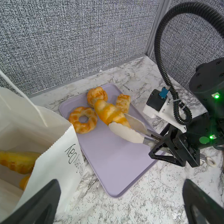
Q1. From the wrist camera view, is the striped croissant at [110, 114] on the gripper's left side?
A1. Yes

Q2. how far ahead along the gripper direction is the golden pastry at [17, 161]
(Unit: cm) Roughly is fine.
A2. 17 centimetres ahead.

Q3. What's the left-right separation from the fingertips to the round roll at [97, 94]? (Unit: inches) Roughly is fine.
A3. Close to 3 inches to the left.

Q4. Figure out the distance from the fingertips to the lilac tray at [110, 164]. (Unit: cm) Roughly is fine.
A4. Around 33 centimetres to the lilac tray at [110, 164].

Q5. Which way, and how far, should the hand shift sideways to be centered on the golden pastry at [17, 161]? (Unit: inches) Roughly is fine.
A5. Approximately 10 inches to the left.

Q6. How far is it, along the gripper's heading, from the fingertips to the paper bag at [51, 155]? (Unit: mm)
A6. About 59 millimetres, forward only.

